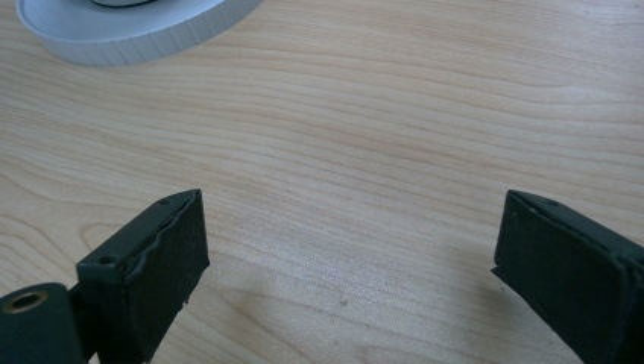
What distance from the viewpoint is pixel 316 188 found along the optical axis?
0.129 metres

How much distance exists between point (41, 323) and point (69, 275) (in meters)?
0.089

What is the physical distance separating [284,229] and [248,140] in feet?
0.153

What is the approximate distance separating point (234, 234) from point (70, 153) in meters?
0.095

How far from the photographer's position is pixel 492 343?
0.096 meters

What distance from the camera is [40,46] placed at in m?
0.201

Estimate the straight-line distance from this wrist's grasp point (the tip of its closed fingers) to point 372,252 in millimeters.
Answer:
20

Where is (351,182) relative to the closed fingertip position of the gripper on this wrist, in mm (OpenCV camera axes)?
(3, -6, 16)

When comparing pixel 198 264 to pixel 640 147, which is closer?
pixel 198 264

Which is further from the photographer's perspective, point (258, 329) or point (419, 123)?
point (419, 123)

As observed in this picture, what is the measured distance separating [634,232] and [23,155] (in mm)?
250

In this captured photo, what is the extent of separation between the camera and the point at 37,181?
0.146m

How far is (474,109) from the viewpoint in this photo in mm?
140

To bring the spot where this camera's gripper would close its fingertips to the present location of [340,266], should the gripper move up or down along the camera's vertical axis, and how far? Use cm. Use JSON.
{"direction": "down", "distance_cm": 2.2}

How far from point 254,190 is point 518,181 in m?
0.100

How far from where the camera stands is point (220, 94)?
0.530ft

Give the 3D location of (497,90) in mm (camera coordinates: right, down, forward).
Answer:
(77, -40, 144)

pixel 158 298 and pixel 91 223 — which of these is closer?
pixel 158 298

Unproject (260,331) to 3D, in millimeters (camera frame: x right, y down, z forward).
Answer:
(-19, 48, 105)

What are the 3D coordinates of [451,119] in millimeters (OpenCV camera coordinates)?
(55, -26, 139)

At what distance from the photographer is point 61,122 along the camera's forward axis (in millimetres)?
164

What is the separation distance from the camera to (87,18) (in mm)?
187

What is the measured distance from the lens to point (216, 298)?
0.111 m

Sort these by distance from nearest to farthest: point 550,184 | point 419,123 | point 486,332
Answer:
point 486,332, point 550,184, point 419,123

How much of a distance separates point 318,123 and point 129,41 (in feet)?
0.373

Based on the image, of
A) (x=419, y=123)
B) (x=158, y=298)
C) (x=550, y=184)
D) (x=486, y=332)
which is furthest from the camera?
(x=419, y=123)

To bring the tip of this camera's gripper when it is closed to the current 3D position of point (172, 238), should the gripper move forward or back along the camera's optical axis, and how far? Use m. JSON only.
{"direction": "back", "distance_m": 0.042}
